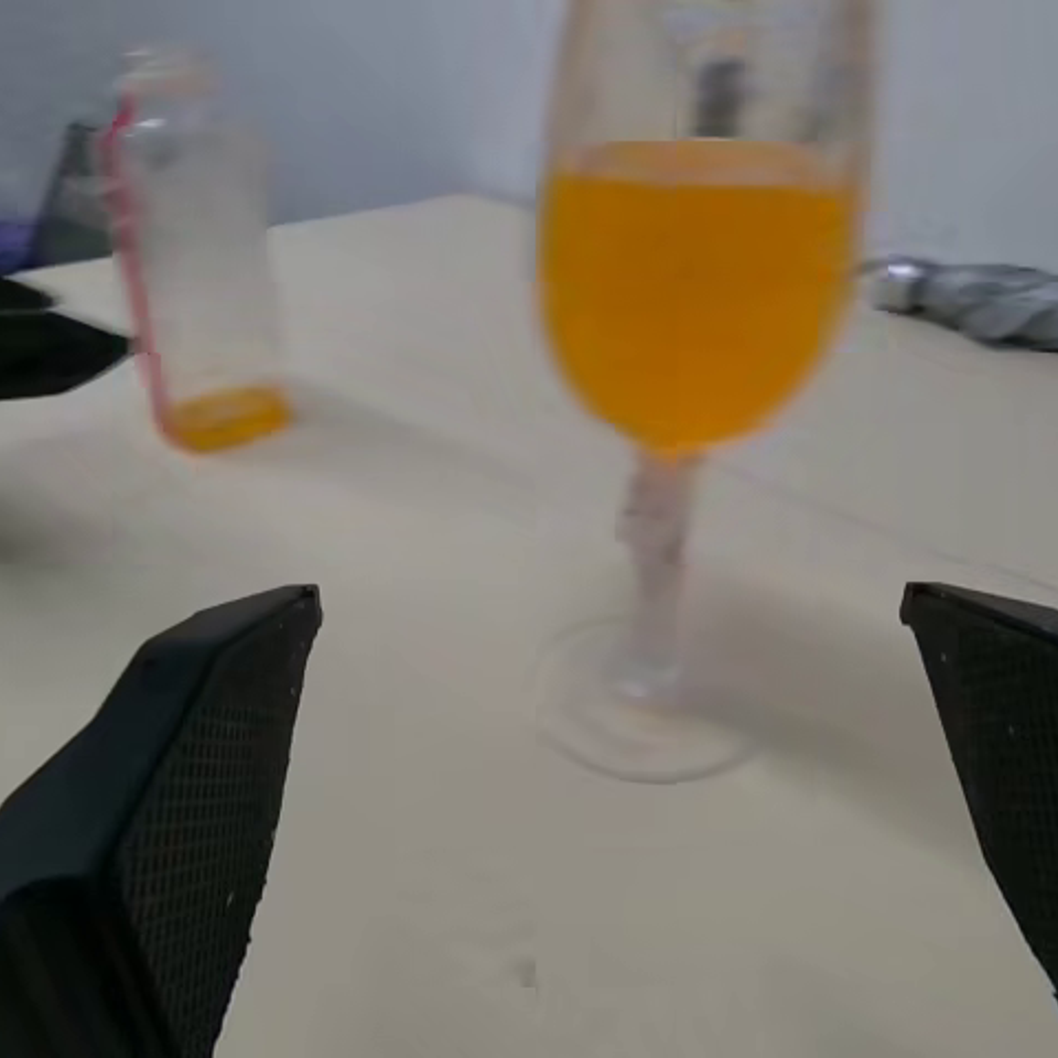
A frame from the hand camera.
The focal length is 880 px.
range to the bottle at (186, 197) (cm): 35.1
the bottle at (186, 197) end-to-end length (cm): 16.6
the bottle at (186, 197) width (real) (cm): 6.1
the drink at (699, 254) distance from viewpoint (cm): 16.9
